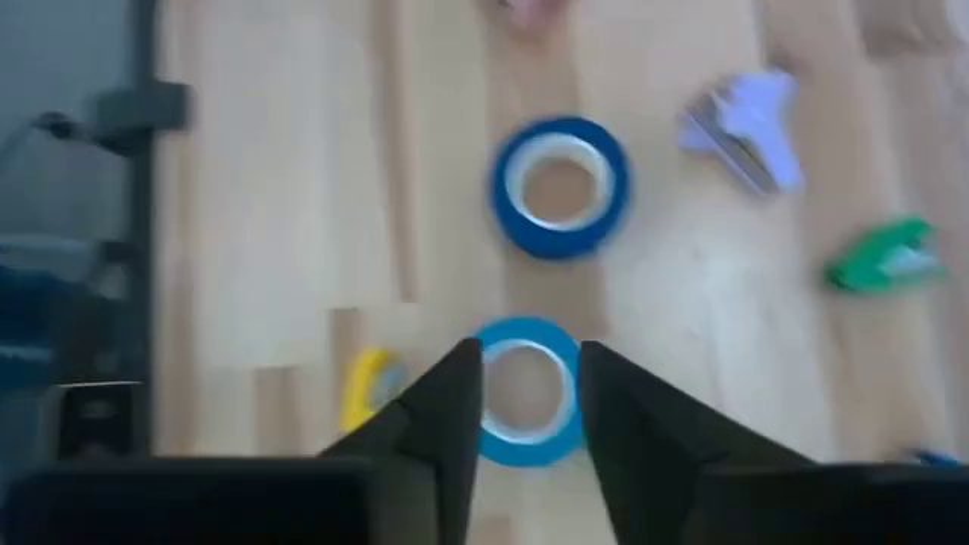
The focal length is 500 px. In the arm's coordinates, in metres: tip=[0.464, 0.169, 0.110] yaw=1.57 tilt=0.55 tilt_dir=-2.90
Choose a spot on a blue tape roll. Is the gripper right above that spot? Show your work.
Blue tape roll: at (529, 388)
Spot straight below the gripper: (547, 359)
Offset right in the image ~ -0.009 m
Offset up in the image ~ -0.013 m
Image right, in the arm's axes = (cos(yaw), sin(yaw)) = (cos(1.57), sin(1.57)) = (0.001, 1.000)
Image up, in the arm's axes = (-sin(yaw), cos(yaw)) = (-1.000, 0.001)
Move = offset right * image right + offset up * image up = -0.009 * (0.001, 1.000) + (-0.013) * (-1.000, 0.001) = (0.013, -0.009) m
New position = tip + move = (0.464, 0.169) + (0.013, -0.009) = (0.477, 0.160) m
Distance to move = sqrt(0.013**2 + (-0.009)**2) = 0.016 m
Lined up (within 0.02 m)? 0.016 < 0.02, so yes
